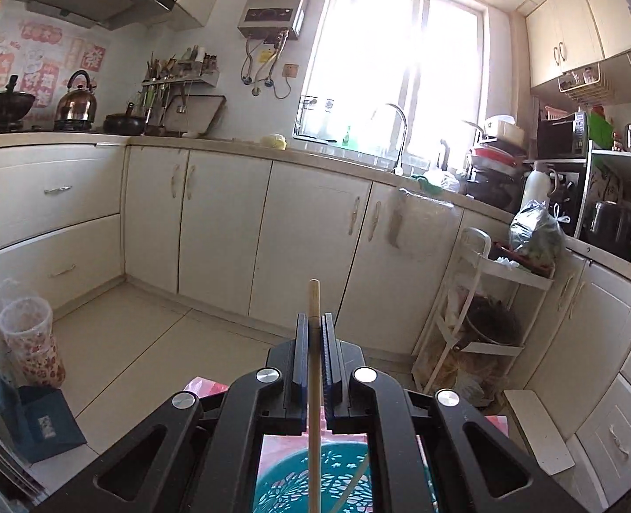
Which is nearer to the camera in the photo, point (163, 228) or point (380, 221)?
point (380, 221)

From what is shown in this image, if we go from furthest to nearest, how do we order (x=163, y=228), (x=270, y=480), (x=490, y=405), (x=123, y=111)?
(x=123, y=111)
(x=163, y=228)
(x=490, y=405)
(x=270, y=480)

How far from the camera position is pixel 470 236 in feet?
2.74

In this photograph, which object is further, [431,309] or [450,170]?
[450,170]

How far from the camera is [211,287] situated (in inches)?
44.93

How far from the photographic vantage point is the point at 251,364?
0.99 meters

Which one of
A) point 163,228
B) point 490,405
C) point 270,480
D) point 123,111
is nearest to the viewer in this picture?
point 270,480

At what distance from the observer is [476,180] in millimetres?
1277

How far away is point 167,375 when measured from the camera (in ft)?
2.61

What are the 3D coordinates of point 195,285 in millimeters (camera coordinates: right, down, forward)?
(-546, 133, 1150)

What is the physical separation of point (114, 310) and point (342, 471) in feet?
4.24

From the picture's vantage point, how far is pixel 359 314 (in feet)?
3.56

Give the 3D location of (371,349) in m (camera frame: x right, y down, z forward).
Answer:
(0.249, 0.412, 1.136)

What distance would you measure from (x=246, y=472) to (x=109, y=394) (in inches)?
37.75

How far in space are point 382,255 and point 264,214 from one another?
0.47 m

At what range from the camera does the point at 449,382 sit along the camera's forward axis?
83.2 cm

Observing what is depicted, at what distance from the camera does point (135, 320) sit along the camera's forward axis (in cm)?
99.4

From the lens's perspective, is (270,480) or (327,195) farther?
(327,195)

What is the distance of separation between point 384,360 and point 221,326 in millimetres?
760

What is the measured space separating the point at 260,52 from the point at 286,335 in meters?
1.59

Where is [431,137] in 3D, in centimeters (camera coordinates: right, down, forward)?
(70.4, -71.4, 141.6)

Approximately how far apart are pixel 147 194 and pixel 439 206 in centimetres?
119.3

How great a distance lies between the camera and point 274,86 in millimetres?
1352
